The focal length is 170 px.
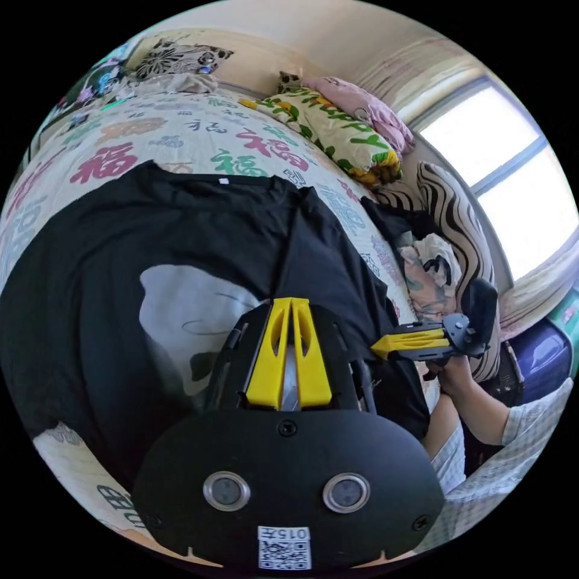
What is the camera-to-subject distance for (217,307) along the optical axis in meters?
0.16

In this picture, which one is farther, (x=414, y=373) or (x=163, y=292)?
(x=414, y=373)

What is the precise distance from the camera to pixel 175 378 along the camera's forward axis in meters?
0.11

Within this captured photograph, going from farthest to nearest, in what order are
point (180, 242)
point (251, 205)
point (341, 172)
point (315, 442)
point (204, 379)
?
point (341, 172) → point (251, 205) → point (180, 242) → point (204, 379) → point (315, 442)

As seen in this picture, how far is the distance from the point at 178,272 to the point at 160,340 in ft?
0.22

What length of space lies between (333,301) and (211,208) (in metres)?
0.21

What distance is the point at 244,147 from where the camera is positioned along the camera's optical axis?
30.2 cm

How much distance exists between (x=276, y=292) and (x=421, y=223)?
0.75m

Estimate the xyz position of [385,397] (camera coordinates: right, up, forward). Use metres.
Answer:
(0.163, -0.177, 0.237)

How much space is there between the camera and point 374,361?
0.777ft

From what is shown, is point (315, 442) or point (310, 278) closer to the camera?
point (315, 442)

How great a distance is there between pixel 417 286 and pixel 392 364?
34.3 centimetres

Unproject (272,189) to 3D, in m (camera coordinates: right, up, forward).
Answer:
(-0.034, 0.185, 0.260)

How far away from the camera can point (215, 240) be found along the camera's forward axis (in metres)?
0.17

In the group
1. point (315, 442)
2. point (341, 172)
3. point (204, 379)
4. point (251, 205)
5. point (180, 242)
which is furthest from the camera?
point (341, 172)

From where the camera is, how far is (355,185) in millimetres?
689

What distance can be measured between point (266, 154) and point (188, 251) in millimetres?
359

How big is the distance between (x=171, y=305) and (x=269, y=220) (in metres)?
0.17

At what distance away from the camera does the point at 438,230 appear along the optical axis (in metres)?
0.54

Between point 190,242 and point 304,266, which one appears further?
point 304,266

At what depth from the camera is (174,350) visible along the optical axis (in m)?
0.12

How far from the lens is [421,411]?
286 millimetres

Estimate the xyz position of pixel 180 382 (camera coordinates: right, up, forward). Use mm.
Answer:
(-94, -73, 114)
